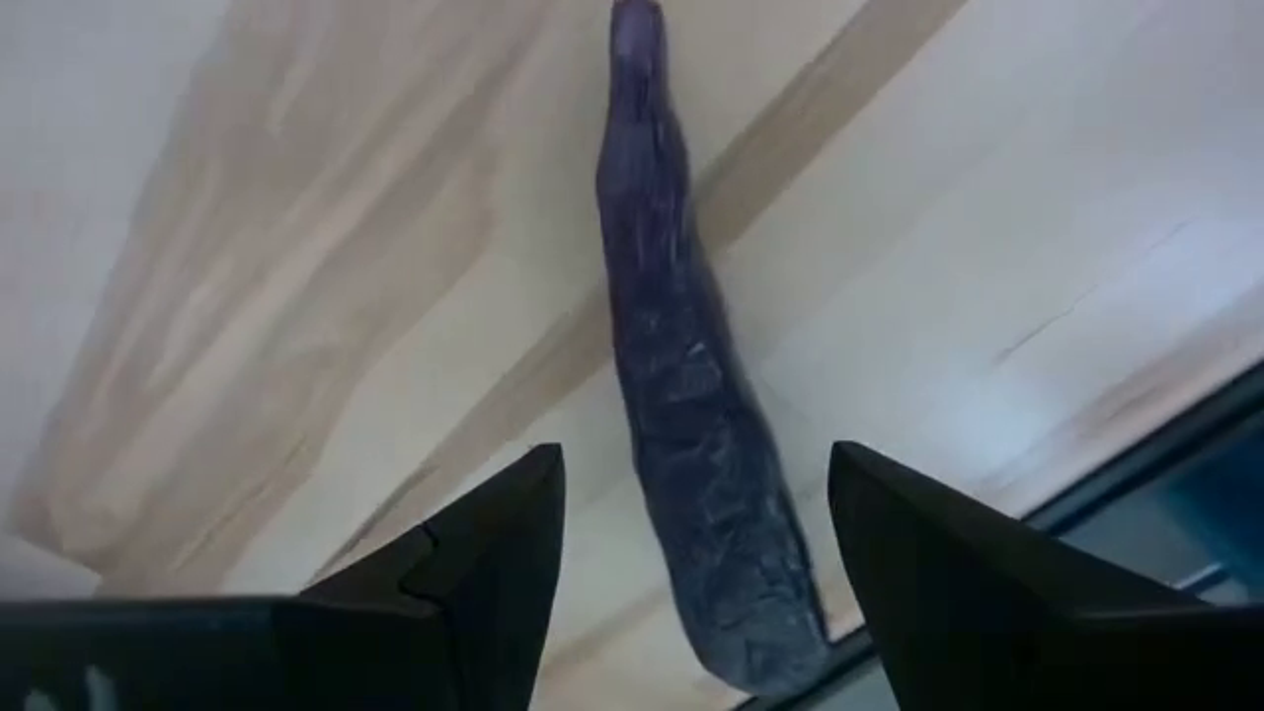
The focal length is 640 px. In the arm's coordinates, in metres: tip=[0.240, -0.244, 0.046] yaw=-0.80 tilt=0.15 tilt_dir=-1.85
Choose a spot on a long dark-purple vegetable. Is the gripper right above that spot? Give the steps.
Long dark-purple vegetable: at (684, 395)
Spot straight below the gripper: (679, 399)
Gap right in the picture ≈ 0.001 m
Gap up in the picture ≈ 0.000 m
Picture right, in the arm's axes = (cos(yaw), sin(yaw)) = (cos(-0.80), sin(-0.80)) = (0.697, -0.717)
Picture up, in the arm's axes = (-sin(yaw), cos(yaw)) = (0.717, 0.697)
Move = gap right · picture right + gap up · picture up = 0.001 · (0.697, -0.717) + 0.000 · (0.717, 0.697) = (0.001, -0.001) m
New position = tip + move = (0.240, -0.244) + (0.001, -0.001) = (0.241, -0.245) m
Distance to move = √(0.001² + (-0.001)²) = 0.001 m
Lined up (within 0.02 m)? 0.001 < 0.02, so yes
